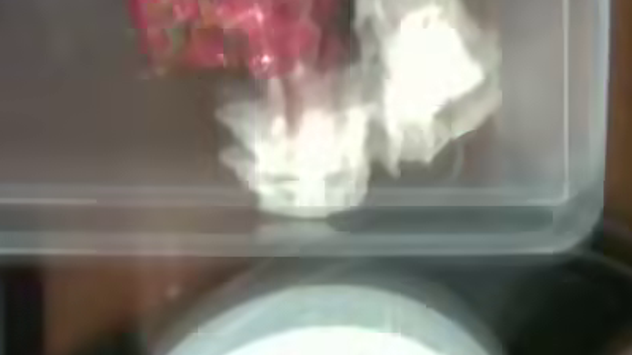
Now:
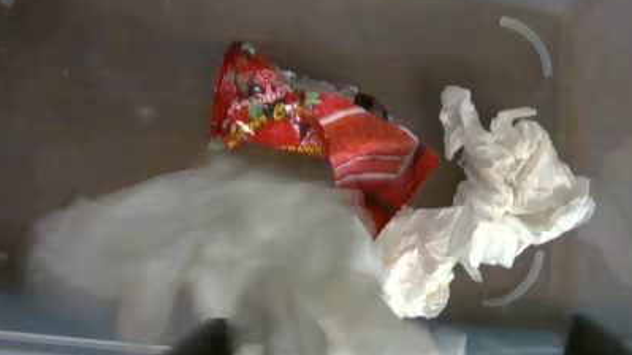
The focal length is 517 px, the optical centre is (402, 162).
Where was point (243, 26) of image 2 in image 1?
out of view
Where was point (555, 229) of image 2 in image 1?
[462, 76]
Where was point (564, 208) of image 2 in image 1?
[469, 55]
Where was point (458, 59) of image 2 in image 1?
out of view
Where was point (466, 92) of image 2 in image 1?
out of view
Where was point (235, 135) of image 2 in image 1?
moved
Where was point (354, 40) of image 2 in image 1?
out of view
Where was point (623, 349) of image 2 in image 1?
on the gripper
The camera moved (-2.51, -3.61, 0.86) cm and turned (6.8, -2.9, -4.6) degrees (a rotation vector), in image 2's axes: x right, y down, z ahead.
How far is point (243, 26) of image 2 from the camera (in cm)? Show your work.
Same point in image 1: out of view, so can't triangulate
Depth by eye: about 25.5 cm
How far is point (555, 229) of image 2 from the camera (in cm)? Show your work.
Same point in image 1: (462, 76)
Lens distortion: small
With the camera's turn undone = (462, 76) rotated by (-6.8, 2.9, 4.6) degrees = (492, 144)
Parallax in y = 144 - 229 = -85 px
Pixels from centre = 144 - 162 = -18 px
Depth = (focal length * move down - pixels from centre * move ahead) / parallax = (517 * (-3.61) - (-18) * 0.86) / (-85) = (-1866.37 - (-15.48)) / (-85) = -1850.89 / (-85) = 21.8 cm
